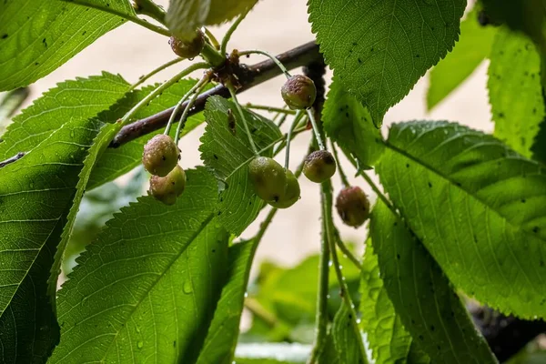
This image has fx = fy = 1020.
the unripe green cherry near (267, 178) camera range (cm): 32
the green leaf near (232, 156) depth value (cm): 32
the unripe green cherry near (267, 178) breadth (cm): 1
